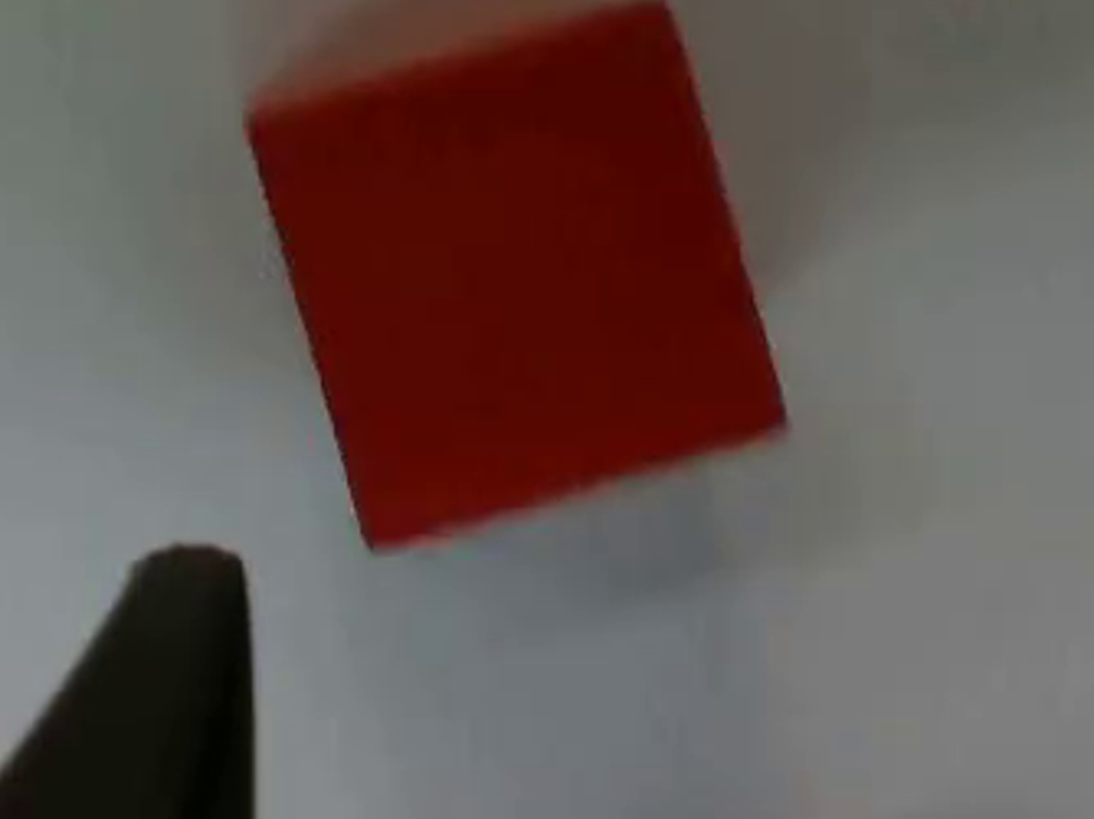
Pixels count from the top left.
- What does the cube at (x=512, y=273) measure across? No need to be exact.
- Best guess: 2 in.
